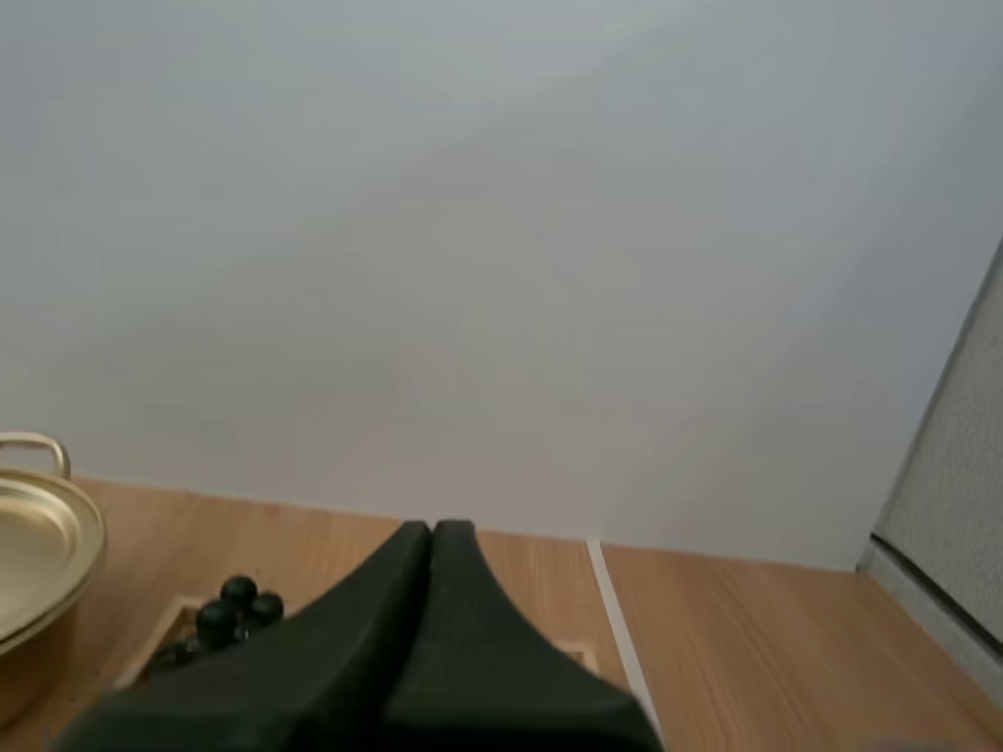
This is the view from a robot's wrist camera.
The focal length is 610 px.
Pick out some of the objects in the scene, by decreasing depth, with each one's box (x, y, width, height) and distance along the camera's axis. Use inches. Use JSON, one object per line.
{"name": "wooden tray", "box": [113, 597, 487, 92], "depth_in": 13.7}
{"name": "dark grape bunch", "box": [147, 575, 137, 99], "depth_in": 13.5}
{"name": "gold metal pot", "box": [0, 432, 107, 296], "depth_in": 13.0}

